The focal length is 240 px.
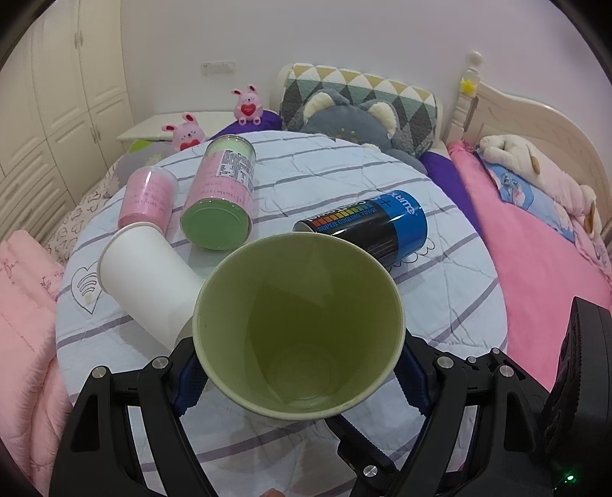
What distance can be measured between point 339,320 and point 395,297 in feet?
0.16

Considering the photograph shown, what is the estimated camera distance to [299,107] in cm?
85.4

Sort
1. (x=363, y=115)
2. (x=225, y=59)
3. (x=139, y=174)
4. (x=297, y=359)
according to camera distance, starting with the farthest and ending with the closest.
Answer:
(x=225, y=59), (x=363, y=115), (x=139, y=174), (x=297, y=359)

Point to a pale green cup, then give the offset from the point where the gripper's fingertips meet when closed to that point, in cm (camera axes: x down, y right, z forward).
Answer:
(298,325), offset (1.0, -0.1, 0.7)

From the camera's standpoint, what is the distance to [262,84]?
1.02 m

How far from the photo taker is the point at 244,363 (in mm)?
108

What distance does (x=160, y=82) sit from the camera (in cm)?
109.1

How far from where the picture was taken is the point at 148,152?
2.941 ft

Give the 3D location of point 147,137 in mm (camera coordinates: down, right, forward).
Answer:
(-643, -862, 1006)

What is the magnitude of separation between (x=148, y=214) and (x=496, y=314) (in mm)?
372

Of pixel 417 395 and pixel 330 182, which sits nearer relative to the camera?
pixel 417 395

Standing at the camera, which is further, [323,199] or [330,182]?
[330,182]

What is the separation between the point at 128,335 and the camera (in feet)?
0.50

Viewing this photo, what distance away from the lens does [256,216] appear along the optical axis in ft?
0.83

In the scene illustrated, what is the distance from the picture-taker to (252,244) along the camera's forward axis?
99mm

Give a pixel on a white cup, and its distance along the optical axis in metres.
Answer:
(149, 282), 0.128 metres

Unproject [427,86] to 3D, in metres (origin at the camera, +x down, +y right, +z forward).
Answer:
(-0.757, 0.584, 0.768)

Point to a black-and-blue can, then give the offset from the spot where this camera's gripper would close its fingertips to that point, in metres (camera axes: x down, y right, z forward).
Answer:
(379,225), offset (-0.055, 0.060, 0.040)

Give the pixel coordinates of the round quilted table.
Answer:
(440, 306)

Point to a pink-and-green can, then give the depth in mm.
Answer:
[222,198], 179 mm

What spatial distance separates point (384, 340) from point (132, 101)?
7.102 feet

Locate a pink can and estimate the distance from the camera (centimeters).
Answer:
(147,198), 19.3 centimeters

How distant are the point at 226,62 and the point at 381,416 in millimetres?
1502
